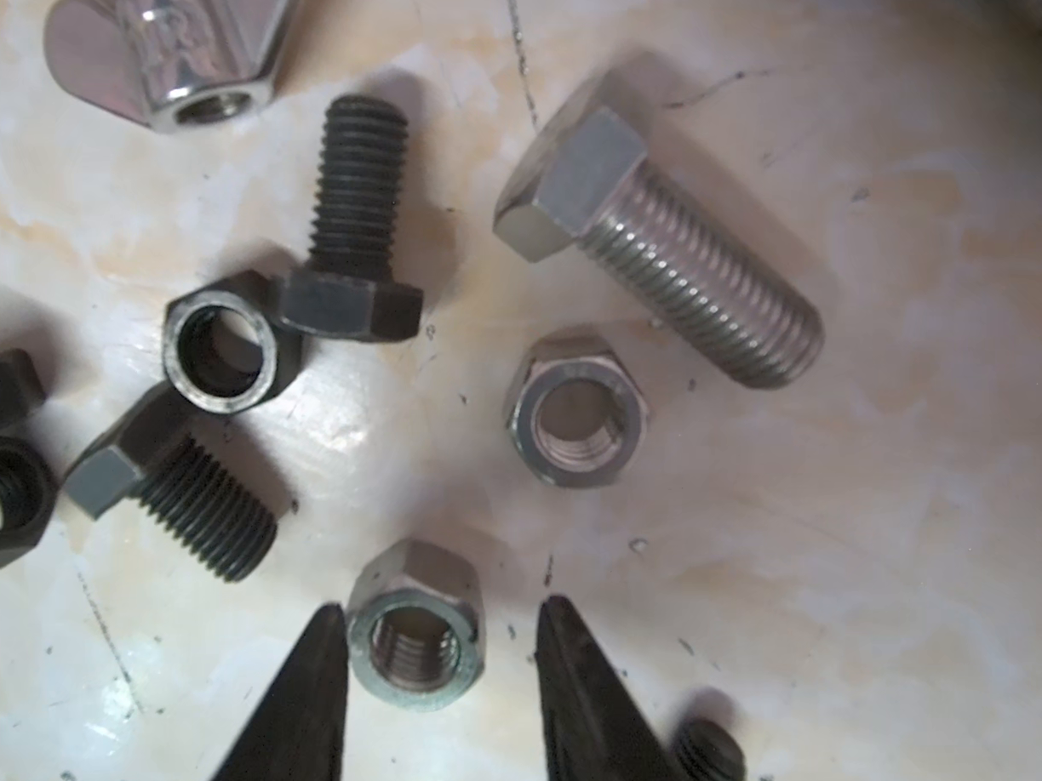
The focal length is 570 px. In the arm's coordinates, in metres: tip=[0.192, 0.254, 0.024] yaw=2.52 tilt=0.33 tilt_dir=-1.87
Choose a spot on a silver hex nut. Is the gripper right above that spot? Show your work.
Silver hex nut: pixel (419, 631)
Spot straight below the gripper: (454, 622)
Gap right in the picture ≈ -0.007 m
Gap up in the picture ≈ -0.007 m
Picture right, in the arm's axes = (cos(yaw), sin(yaw)) = (cos(2.52), sin(2.52)) = (-0.813, 0.582)
Picture up, in the arm's axes = (-sin(yaw), cos(yaw)) = (-0.582, -0.813)
Move = gap right * picture right + gap up * picture up = -0.007 * (-0.813, 0.582) + (-0.007) * (-0.582, -0.813) = (0.010, 0.002) m
New position = tip + move = (0.192, 0.254) + (0.010, 0.002) = (0.202, 0.256) m
Length of the move = sqrt(0.010^2 + 0.002^2) = 0.010 m
Lined up (within 0.02 m)? 0.010 < 0.02, so yes
